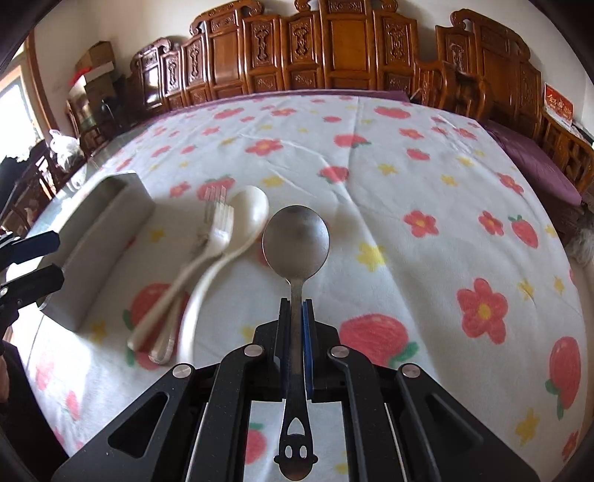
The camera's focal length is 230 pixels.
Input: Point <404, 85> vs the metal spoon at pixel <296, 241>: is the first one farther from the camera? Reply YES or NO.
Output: YES
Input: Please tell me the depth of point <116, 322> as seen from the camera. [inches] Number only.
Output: 6.2
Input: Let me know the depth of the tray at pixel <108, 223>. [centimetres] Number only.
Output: 18.6
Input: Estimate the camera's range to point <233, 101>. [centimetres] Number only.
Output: 98.7
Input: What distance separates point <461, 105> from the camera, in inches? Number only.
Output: 20.1
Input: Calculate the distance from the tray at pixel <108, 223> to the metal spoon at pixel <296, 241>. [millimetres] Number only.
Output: 211
